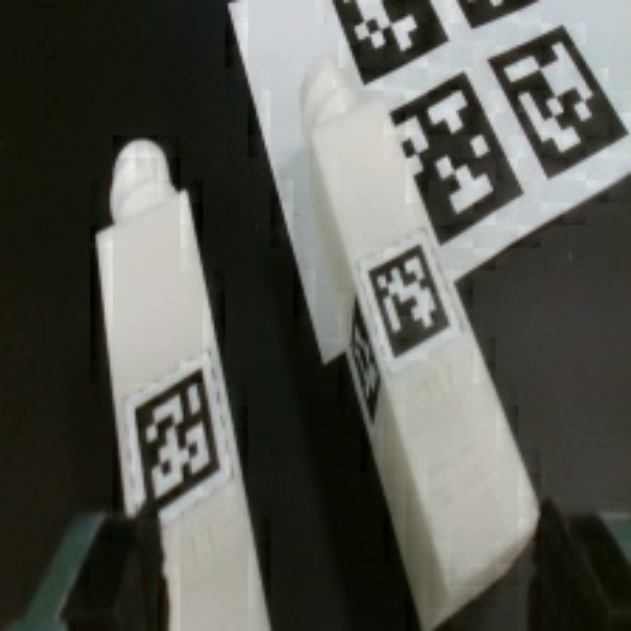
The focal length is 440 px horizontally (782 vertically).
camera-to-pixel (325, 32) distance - 8.9 in
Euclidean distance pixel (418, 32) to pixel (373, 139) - 3.3 in
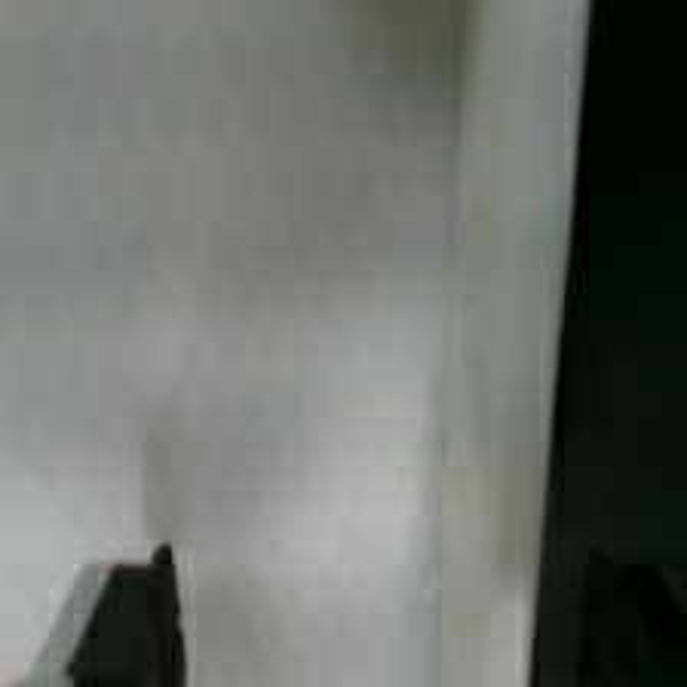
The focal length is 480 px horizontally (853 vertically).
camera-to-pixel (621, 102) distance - 3.4 in
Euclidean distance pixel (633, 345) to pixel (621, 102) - 1.1 in
